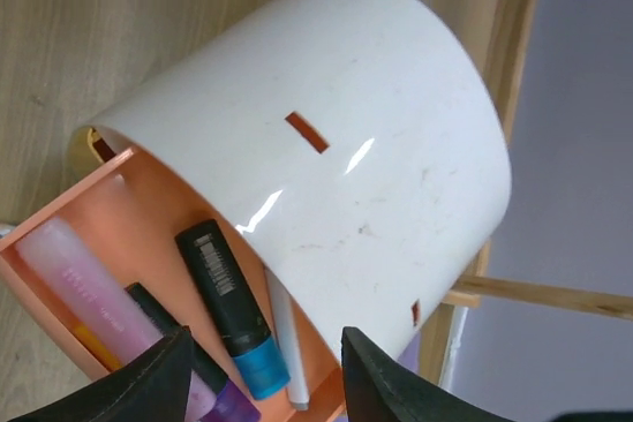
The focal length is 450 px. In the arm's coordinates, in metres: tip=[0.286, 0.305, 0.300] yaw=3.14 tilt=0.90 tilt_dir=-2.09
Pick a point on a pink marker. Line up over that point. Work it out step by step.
Pink marker: at (52, 249)
Where the gripper would land: (168, 296)
Offset right in the image ≈ -0.055 m
Offset up in the image ≈ 0.027 m
Image right, in the arm's axes = (cos(yaw), sin(yaw)) = (cos(3.14), sin(3.14)) = (-1.000, 0.002)
Image up, in the arm's axes = (-sin(yaw), cos(yaw)) = (-0.002, -1.000)
Move = offset right × image right + offset up × image up = -0.055 × (-1.000, 0.002) + 0.027 × (-0.002, -1.000) = (0.055, -0.027) m
Goal = tip + move = (0.286, 0.305) + (0.055, -0.027) = (0.341, 0.278) m
Distance to move = √(0.055² + (-0.027)²) = 0.061 m
Lined up to begin with (within 0.02 m)? 0.061 ≥ 0.02, so no
